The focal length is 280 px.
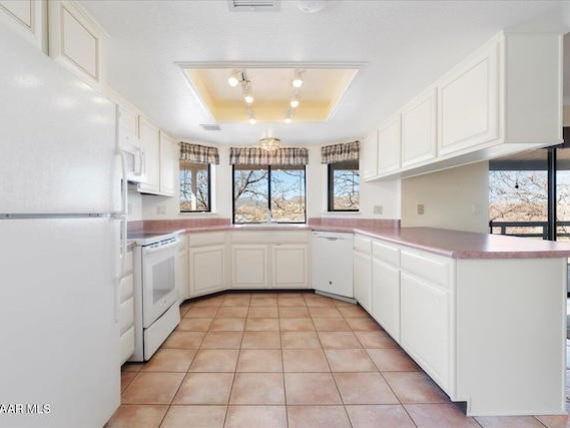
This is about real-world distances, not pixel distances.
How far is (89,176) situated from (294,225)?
315 centimetres

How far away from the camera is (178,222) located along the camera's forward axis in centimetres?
366

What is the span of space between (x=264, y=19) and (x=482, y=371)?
2.27 metres

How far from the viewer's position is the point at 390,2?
140cm

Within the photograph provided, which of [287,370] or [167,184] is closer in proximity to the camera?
[287,370]

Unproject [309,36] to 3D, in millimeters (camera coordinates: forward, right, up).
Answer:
(1631, 135, 1032)

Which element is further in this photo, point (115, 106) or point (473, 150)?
point (473, 150)

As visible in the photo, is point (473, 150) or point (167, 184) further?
point (167, 184)

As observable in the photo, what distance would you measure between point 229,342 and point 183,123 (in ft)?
7.56

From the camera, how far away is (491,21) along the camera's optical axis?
1546 mm

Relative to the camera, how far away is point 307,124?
10.5 feet

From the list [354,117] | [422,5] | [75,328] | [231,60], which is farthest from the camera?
[354,117]

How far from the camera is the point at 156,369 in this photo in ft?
6.47

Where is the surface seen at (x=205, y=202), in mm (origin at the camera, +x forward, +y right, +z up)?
(4112, -1194, 166)

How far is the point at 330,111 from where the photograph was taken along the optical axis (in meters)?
2.88

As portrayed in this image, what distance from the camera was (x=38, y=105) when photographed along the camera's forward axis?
96cm

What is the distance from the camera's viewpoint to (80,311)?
3.84ft

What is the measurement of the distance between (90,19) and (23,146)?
0.95 m

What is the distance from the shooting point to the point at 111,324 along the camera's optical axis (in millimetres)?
1409

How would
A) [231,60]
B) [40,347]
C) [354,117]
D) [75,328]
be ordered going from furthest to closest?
1. [354,117]
2. [231,60]
3. [75,328]
4. [40,347]

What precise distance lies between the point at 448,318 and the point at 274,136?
2.78 m

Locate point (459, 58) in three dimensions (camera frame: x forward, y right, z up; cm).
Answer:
(188, 113, 102)

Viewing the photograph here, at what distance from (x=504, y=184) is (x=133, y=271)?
457 centimetres
